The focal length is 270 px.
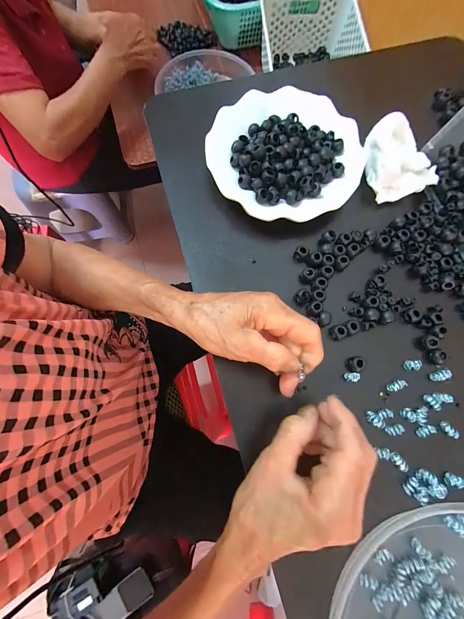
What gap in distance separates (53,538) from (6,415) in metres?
0.104

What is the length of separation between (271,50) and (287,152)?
0.563 metres

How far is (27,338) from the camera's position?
0.649 ft

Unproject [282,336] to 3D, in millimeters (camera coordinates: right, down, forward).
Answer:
(43, 23, 227)

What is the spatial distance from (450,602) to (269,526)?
0.180 m

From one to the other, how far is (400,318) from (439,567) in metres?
0.218

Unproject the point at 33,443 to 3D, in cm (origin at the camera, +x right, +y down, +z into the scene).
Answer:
(-13.6, 9.2, 18.5)

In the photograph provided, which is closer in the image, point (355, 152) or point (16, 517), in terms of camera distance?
point (16, 517)

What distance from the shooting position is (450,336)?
12.54 inches

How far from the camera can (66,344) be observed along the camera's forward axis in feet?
0.774

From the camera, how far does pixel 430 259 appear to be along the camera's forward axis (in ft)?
0.980

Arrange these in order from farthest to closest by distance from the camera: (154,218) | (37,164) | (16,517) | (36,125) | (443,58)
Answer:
(154,218)
(37,164)
(36,125)
(443,58)
(16,517)

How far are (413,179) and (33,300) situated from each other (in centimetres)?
41.5

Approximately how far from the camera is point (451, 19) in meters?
0.587

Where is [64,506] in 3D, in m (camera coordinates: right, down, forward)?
(-0.129, 0.151, 0.207)

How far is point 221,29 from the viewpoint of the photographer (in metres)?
0.648

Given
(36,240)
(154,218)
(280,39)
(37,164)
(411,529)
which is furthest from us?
(154,218)

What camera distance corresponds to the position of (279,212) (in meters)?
0.306

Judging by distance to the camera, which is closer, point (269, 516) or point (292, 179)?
point (269, 516)

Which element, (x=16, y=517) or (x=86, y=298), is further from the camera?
(x=86, y=298)

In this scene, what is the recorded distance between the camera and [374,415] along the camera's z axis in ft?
0.845

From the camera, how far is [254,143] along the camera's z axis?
306 mm

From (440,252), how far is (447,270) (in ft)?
0.068
